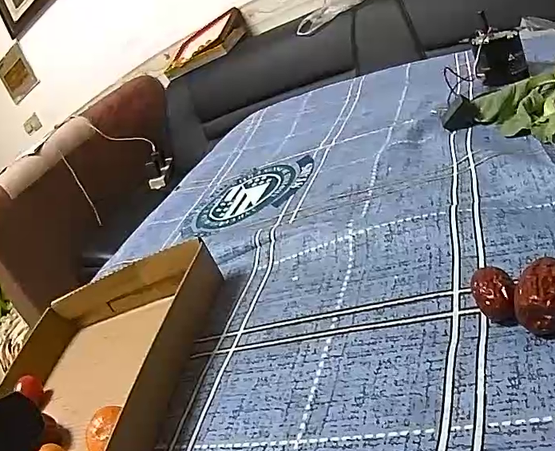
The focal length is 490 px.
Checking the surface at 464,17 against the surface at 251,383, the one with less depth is the surface at 251,383.
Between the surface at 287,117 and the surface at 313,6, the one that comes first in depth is the surface at 287,117.
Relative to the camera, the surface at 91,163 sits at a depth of 1716 millimetres.
